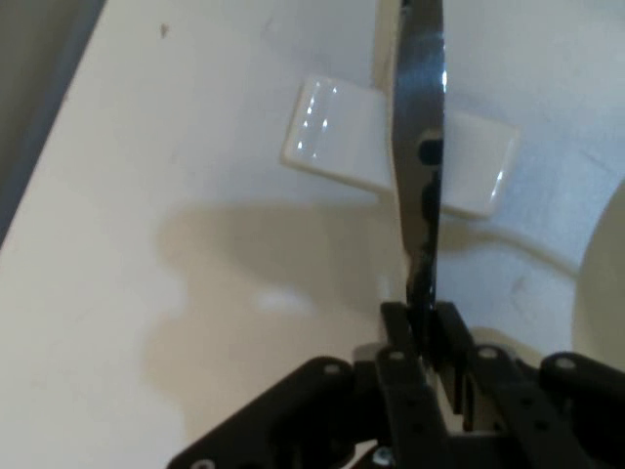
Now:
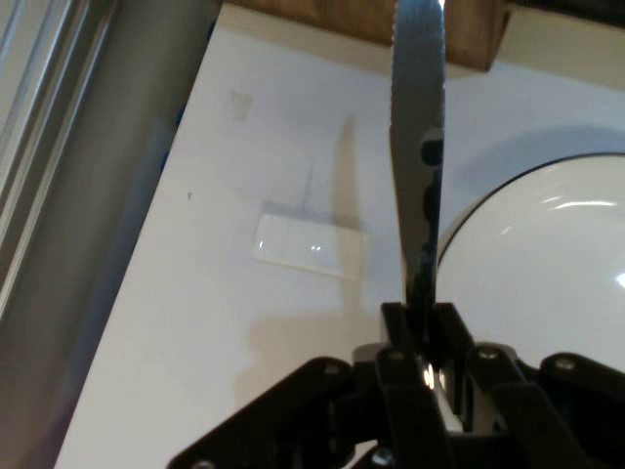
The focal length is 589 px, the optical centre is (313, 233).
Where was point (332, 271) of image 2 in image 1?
hidden
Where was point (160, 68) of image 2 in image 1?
out of view
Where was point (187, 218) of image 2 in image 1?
[158, 73]
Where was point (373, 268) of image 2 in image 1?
[508, 197]
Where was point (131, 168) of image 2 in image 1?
out of view
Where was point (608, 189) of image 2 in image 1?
out of view
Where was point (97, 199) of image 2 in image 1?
out of view
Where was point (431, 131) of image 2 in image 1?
moved
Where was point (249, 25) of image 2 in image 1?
out of view
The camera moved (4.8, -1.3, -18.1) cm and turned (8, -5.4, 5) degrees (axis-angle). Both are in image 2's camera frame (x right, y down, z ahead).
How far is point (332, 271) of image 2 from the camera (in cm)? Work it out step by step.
In image 1: hidden, so can't triangulate
Estimated depth ≈ 38.2 cm
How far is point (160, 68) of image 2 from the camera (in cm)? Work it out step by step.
In image 1: out of view, so can't triangulate
Estimated depth ≈ 45.9 cm
